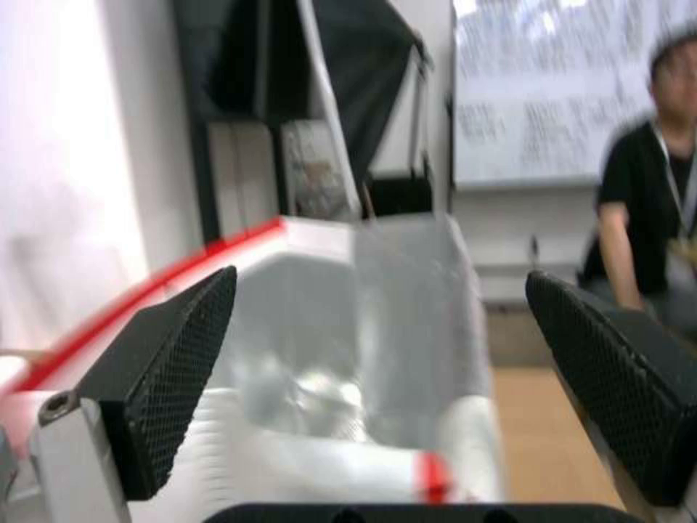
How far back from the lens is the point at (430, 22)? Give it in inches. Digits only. 85.4
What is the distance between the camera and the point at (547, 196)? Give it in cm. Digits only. 239.0
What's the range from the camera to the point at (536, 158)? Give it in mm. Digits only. 2104
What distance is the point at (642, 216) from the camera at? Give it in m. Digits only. 1.259
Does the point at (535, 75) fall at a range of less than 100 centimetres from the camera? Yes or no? No.
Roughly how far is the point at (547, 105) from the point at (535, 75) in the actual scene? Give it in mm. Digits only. 152
